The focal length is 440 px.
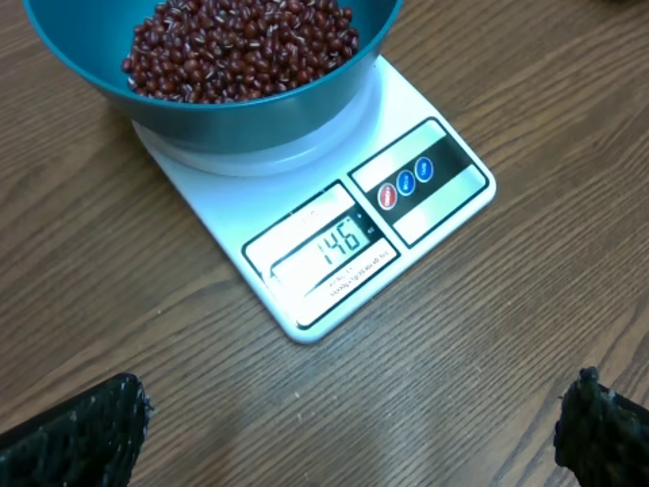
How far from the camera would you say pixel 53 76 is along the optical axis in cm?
30.3

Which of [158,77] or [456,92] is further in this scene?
[456,92]

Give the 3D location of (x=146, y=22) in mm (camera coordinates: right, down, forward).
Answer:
(-99, -124, 254)

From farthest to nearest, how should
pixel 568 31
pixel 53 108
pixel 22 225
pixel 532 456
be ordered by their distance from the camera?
1. pixel 568 31
2. pixel 53 108
3. pixel 22 225
4. pixel 532 456

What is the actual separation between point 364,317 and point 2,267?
0.202 metres

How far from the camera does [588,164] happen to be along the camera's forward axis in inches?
10.83

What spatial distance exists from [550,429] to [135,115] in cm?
25.1

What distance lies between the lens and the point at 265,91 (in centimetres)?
23.0

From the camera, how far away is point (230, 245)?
0.237m

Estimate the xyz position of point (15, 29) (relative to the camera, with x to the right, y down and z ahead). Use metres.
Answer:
(-0.210, -0.147, 0.317)

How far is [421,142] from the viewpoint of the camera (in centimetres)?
25.8

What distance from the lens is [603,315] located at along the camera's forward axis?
0.240 m

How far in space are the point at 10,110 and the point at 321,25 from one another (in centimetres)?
20.5

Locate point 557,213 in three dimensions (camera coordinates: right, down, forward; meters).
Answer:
(0.146, -0.019, 0.263)

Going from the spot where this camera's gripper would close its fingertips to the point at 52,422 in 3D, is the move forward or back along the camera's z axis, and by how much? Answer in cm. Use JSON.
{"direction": "back", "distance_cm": 2.3}

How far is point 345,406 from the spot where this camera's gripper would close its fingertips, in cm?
14.0

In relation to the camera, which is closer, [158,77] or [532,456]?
[532,456]

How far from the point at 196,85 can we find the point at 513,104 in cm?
20.5

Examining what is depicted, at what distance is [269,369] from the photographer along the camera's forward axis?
23.3 centimetres

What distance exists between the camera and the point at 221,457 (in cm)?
21.8

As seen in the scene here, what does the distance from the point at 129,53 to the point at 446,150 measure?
0.611 ft

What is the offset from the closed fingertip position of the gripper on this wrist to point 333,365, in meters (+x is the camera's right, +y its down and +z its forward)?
(-0.002, 0.031, 0.138)

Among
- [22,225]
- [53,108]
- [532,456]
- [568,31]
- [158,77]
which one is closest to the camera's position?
[532,456]

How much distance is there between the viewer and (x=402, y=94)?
26.8cm

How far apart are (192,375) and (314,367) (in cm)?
6.3

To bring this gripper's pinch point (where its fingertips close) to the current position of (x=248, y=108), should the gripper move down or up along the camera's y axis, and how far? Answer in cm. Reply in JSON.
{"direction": "up", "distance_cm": 8.5}
